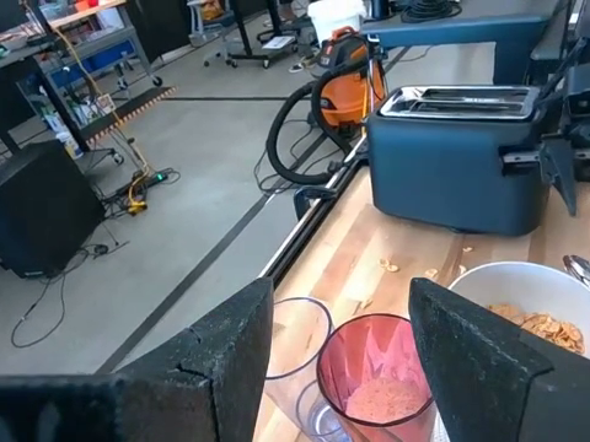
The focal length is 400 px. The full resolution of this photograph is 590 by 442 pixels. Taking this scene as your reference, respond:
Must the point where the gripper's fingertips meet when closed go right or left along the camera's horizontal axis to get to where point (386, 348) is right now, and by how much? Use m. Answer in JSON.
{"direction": "right", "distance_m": 0.062}

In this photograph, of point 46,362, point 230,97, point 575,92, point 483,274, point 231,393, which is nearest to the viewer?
point 231,393

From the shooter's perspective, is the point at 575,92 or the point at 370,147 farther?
the point at 370,147

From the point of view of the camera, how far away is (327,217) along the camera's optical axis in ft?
2.25

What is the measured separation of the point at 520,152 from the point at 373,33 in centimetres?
76.3

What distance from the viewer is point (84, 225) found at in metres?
2.53

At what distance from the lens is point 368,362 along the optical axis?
1.099 feet

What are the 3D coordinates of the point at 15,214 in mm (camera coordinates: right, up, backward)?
(-1448, 34, -2085)

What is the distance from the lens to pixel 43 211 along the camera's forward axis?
224.9 centimetres

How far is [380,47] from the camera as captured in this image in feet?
3.73

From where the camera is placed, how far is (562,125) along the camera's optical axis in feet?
1.31

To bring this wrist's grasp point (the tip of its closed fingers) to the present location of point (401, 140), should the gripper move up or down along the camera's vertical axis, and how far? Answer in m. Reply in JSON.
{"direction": "up", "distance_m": 0.127}

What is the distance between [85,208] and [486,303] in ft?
8.60

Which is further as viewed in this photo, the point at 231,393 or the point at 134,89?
the point at 134,89

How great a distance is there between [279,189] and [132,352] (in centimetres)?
125.7

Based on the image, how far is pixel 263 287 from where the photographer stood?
0.320 ft

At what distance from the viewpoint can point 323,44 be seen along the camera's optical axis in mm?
3024

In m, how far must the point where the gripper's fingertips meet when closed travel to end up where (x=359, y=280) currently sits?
0.46

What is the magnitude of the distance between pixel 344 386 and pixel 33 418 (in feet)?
1.06

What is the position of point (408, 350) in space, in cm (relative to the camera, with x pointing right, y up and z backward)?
(9.1, -10.4, -31.4)

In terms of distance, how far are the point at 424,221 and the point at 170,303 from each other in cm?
159.0

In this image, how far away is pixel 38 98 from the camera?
3.64m

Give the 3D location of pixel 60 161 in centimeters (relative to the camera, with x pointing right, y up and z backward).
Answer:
(-139.7, 35.5, -240.3)

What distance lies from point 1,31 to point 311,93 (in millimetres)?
2121

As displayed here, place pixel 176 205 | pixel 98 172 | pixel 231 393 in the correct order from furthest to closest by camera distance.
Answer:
pixel 98 172, pixel 176 205, pixel 231 393

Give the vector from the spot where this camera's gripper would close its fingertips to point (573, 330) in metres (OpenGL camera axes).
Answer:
(0.266, -0.090, -0.278)

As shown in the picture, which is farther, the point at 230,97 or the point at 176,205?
the point at 230,97
